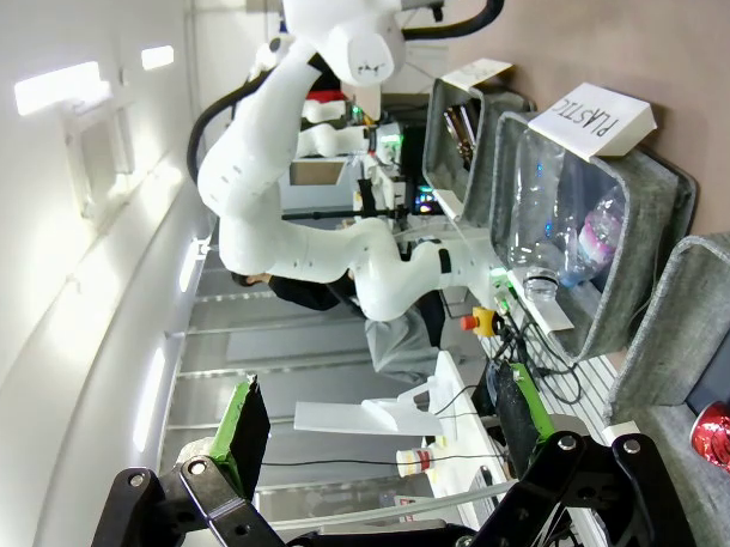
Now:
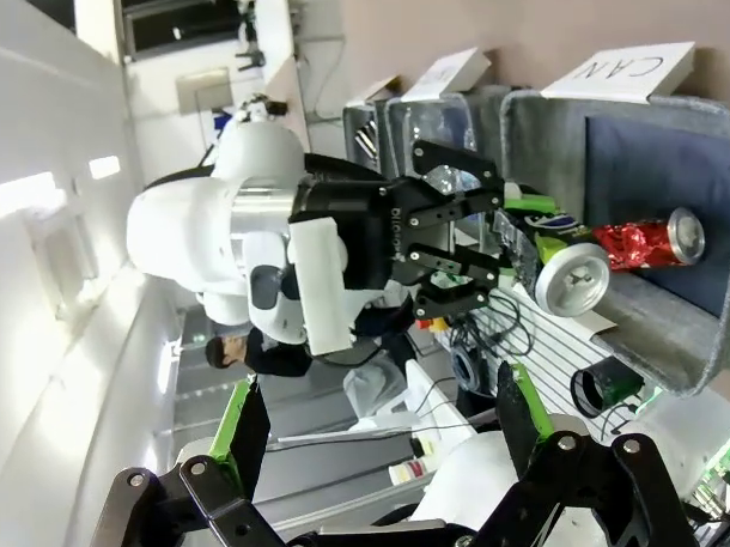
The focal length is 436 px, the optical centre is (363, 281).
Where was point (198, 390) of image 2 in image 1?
[218, 296]
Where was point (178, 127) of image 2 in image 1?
[242, 26]
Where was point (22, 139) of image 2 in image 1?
[69, 27]
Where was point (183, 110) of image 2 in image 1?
[250, 8]
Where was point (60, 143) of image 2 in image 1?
[111, 31]
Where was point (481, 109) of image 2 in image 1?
[644, 206]
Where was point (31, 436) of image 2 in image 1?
[39, 344]
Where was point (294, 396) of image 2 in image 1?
[313, 318]
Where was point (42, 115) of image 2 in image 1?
[95, 2]
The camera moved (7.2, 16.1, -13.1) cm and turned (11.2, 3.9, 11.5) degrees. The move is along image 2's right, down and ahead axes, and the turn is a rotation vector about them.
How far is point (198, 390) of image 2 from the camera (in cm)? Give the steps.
In image 1: (218, 296)
Lens distortion: too large to triangulate
Depth ~ 433.3 cm
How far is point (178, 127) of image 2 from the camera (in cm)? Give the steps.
In image 1: (242, 26)
Lens distortion: too large to triangulate
Depth ~ 475.9 cm
